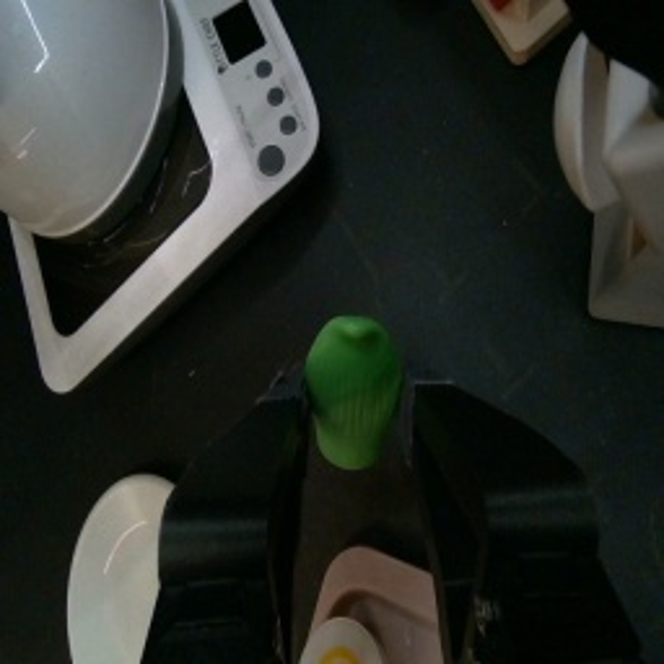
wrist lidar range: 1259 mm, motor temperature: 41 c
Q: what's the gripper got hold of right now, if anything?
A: it looks like it's holding a green, rounded object with a ridged lower part.
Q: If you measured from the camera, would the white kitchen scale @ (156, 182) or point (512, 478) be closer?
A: point (512, 478)
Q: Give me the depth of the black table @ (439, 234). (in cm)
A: 20.0
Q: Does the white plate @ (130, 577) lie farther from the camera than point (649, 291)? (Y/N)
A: Y
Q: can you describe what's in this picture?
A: a black gripper has a green object between its fingers over a dark surface, with a white device with buttons holding a bowl, some pale dishes and a pink tray around it.
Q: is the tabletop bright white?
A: no, it's dark
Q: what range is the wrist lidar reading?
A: 1259 mm
